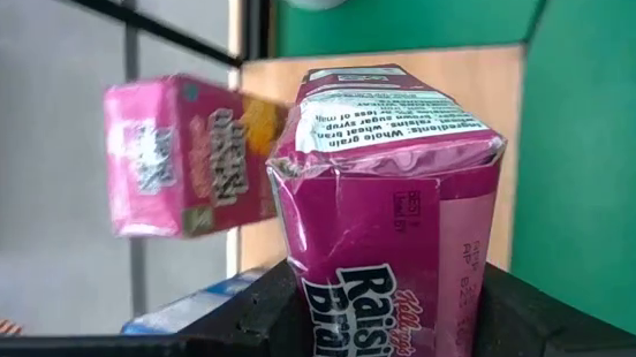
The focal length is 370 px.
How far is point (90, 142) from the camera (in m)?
1.538
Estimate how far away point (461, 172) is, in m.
0.067
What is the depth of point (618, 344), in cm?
4.6
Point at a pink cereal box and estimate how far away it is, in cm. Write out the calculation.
Position in the image: (391, 213)
Opposite edges: (285, 230), (490, 230)
Size in the image = 490 - 285 = 205 px
True size ≈ 4.0 cm
Depth = focal length * true size / size in the image = 370 * 4.0 / 205 = 7.2 cm
